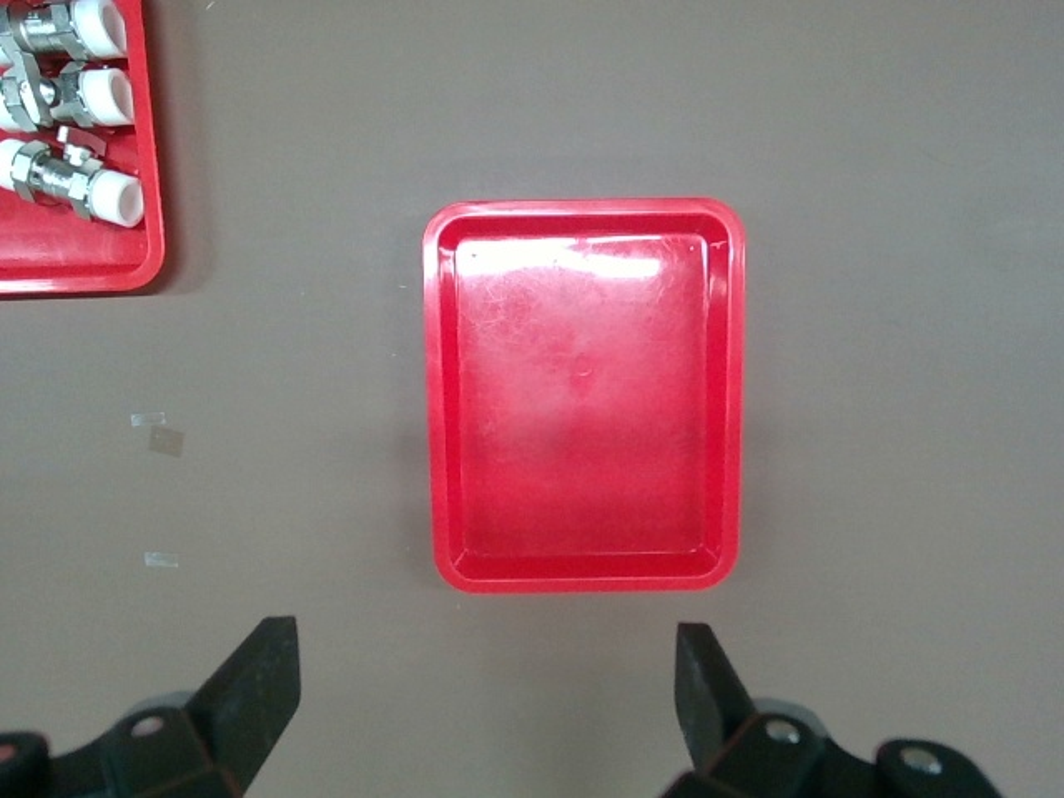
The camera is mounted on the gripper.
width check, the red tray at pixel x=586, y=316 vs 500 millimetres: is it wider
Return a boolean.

false

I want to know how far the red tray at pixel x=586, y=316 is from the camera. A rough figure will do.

559 millimetres

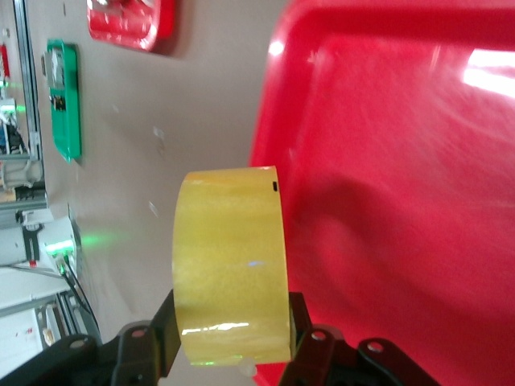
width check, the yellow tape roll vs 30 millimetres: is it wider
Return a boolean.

true

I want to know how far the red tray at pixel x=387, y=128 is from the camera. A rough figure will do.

202 millimetres

